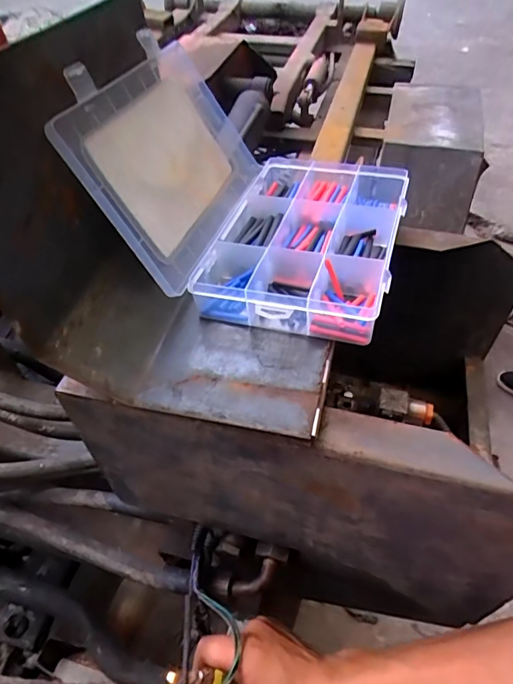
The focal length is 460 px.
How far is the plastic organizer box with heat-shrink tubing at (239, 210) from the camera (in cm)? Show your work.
Endpoints: (45, 125), (381, 306)
Physical span ≈ 29.3 cm
Span in pixels = √((381 − 45)² + (306 − 125)²) = 382 px
Distance = focal length × physical span ÷ span in pixels = 460 × 29.3 ÷ 382 = 35.3 cm
